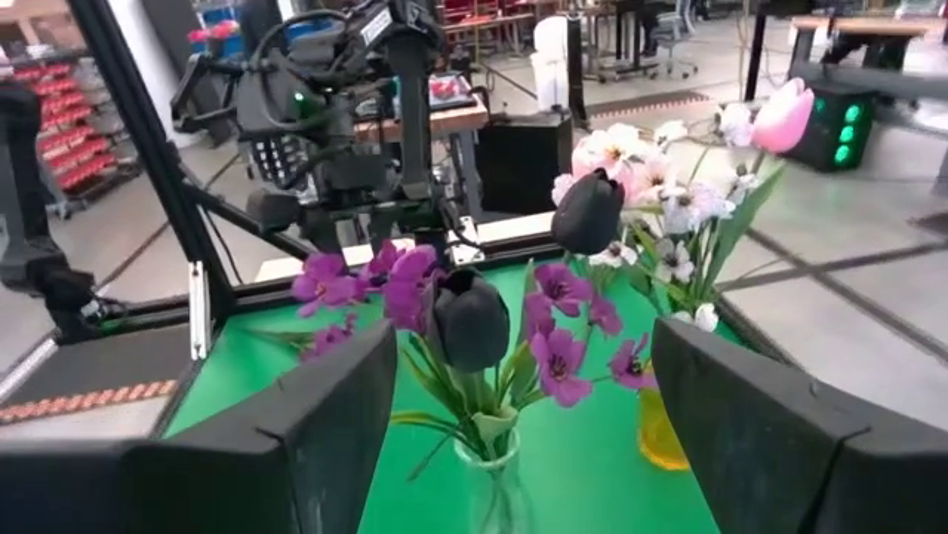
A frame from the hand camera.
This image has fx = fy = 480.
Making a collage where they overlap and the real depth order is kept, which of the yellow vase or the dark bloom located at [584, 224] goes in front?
The dark bloom
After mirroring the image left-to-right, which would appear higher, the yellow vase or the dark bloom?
The dark bloom
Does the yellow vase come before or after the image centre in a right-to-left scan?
Before
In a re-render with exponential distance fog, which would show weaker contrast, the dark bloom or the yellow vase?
The yellow vase
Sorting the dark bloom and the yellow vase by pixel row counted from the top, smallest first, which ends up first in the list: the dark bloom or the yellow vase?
The dark bloom
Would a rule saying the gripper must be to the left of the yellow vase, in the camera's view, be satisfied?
Yes
